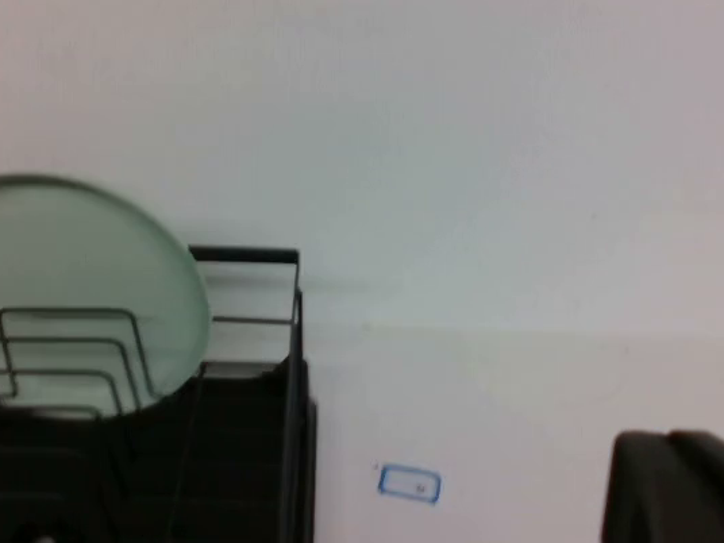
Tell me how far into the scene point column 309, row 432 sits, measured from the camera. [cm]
54.0 cm

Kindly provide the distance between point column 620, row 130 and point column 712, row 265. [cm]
14.2 cm

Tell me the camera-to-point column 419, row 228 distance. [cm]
60.8 cm

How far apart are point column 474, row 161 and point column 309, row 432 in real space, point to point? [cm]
22.0 cm

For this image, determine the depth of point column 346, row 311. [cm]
65.2 cm

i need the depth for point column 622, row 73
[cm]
53.8 cm

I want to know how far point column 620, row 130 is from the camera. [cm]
56.2 cm

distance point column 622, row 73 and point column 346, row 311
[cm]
26.9 cm

